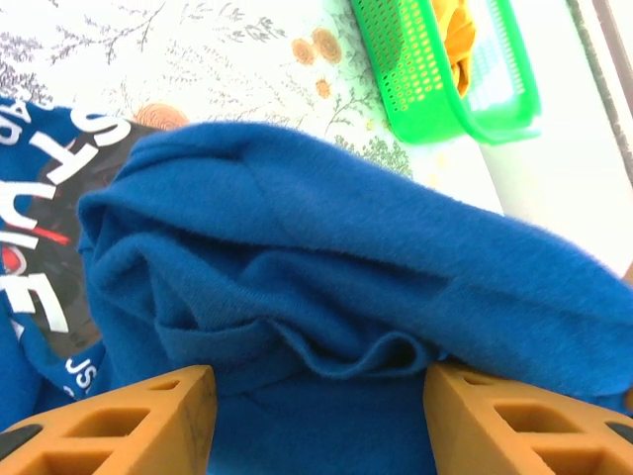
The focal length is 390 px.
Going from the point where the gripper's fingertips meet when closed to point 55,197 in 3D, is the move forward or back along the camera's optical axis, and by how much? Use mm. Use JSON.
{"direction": "forward", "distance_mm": 105}

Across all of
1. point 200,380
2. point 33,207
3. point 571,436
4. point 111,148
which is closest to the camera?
point 571,436

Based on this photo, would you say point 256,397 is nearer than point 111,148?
Yes

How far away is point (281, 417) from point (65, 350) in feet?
0.458

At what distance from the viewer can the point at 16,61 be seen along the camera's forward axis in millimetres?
216

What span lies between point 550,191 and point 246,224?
728mm

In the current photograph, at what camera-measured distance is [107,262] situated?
0.097 metres

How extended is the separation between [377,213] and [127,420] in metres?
0.062

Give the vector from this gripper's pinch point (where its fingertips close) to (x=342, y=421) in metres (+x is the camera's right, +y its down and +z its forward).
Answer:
(0.006, 0.011, 0.003)

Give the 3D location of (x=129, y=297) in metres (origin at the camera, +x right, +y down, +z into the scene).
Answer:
(-0.047, 0.015, 0.099)

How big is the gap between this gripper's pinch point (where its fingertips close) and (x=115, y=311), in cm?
5.9

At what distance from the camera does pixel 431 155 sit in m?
0.491

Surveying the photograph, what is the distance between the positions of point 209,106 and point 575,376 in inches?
11.10

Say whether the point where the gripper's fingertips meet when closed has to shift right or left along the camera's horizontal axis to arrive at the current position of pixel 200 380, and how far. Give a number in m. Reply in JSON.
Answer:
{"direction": "left", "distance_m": 0.026}

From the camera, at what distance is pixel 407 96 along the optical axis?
0.401 metres

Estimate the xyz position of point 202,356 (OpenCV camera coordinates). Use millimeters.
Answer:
(-26, 28, 92)

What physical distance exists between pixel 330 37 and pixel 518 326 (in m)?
0.404

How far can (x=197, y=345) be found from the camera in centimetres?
9.0

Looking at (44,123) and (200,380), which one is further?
(44,123)

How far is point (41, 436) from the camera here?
0.204 ft

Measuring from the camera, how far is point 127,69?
25.6cm

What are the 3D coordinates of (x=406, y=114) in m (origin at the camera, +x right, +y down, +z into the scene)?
(0.100, -0.131, 0.414)

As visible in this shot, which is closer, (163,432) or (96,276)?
(163,432)

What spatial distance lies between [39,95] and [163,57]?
3.48 inches

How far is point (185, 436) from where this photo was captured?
0.075 m

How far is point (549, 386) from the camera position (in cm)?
7.4

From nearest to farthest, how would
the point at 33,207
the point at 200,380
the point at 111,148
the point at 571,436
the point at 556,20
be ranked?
1. the point at 571,436
2. the point at 200,380
3. the point at 33,207
4. the point at 111,148
5. the point at 556,20
